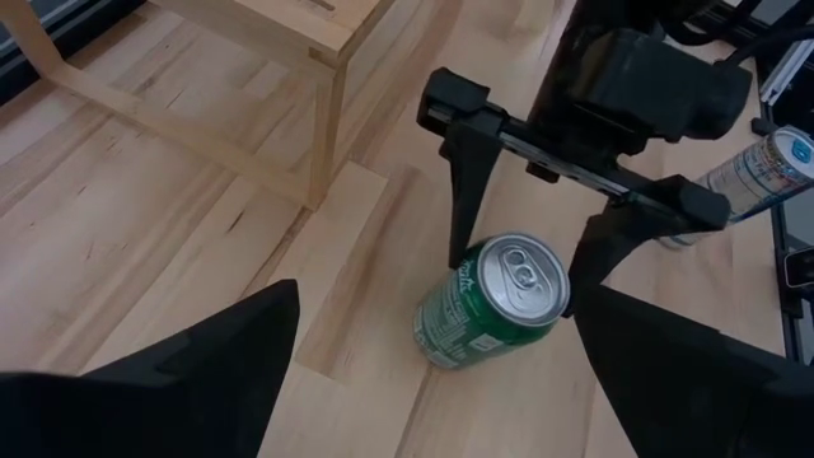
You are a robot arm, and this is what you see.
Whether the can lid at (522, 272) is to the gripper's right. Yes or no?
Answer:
Yes
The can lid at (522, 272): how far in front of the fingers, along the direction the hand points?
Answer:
10.5 cm
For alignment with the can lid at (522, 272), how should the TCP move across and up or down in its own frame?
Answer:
Right: 5.0 cm; down: 4.1 cm
